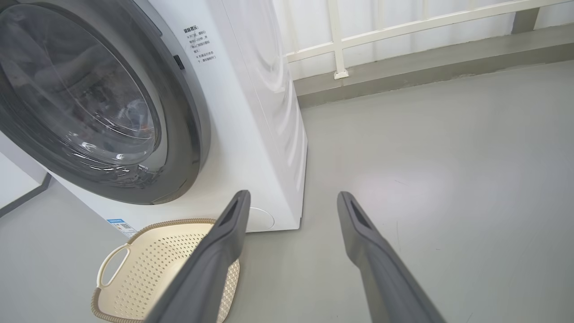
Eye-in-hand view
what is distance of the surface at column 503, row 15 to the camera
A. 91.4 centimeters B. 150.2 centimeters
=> A
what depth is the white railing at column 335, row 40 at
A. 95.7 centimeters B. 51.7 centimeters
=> A
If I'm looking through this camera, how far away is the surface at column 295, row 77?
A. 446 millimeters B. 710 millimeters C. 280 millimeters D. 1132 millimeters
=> D
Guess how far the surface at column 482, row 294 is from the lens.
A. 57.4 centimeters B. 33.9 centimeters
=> B
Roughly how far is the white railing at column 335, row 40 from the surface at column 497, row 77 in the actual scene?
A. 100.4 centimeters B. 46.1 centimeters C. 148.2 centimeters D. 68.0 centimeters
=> D
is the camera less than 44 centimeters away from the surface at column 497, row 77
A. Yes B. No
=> B
